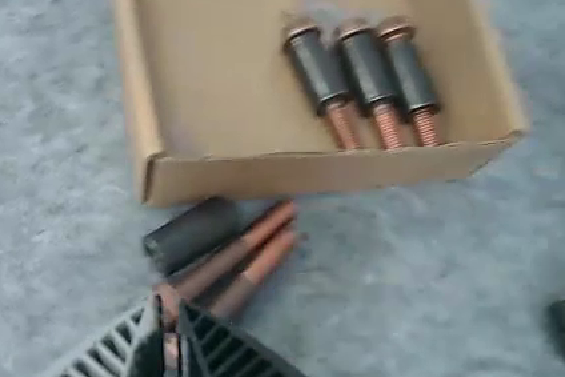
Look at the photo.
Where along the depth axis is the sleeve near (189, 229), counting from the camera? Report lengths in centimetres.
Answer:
Approx. 22.7 centimetres.
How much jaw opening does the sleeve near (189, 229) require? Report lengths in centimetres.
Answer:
Approx. 1.8 centimetres.
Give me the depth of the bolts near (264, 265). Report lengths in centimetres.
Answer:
Approx. 22.9 centimetres.
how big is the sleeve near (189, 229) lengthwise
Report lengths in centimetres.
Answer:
Approx. 4.0 centimetres.
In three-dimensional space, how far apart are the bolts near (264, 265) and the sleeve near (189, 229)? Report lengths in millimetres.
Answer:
Approx. 31 millimetres.
